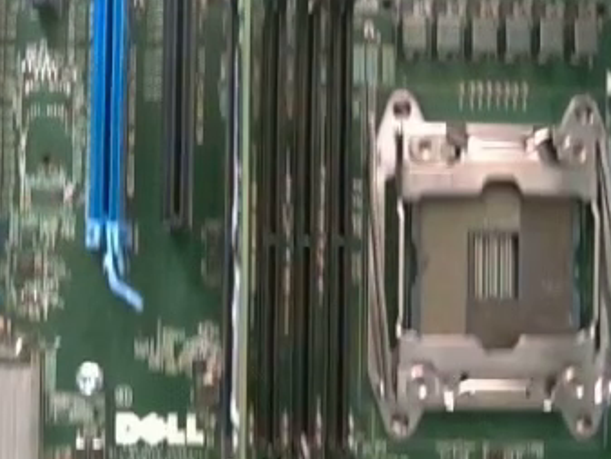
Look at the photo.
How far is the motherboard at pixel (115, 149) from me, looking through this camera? About 8.0 in
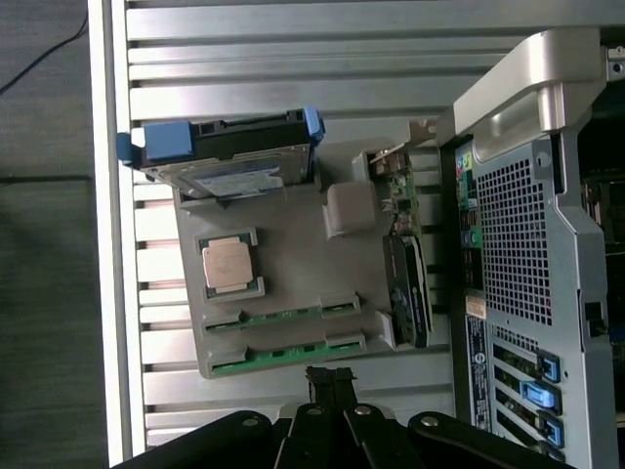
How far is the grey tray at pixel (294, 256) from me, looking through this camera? About 14.6 in
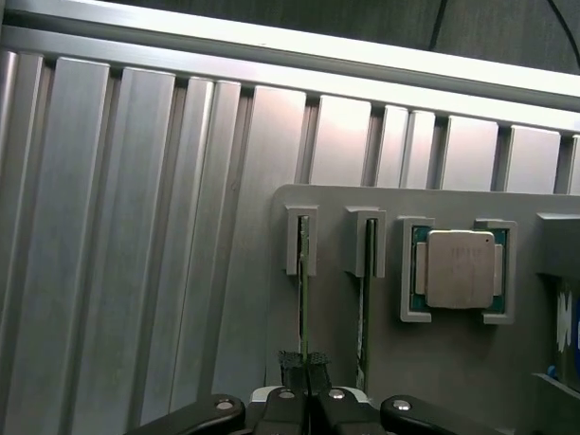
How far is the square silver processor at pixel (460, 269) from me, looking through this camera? About 8.1 in
